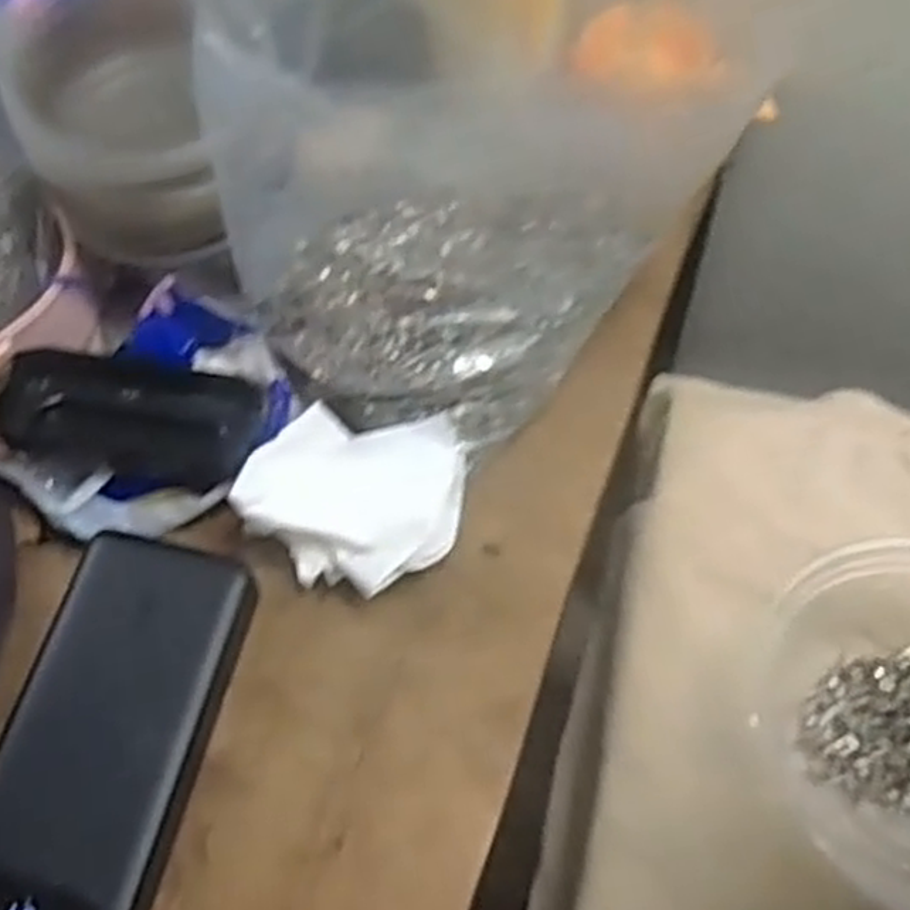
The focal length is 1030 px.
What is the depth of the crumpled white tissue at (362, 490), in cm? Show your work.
Edges: (228, 501), (463, 501)
Physical size ≈ 9.7 cm
Size in pixels = 463 − 228 = 235 px
Distance = focal length × physical size ÷ size in pixels = 1030 × 9.7 ÷ 235 = 42.5 cm
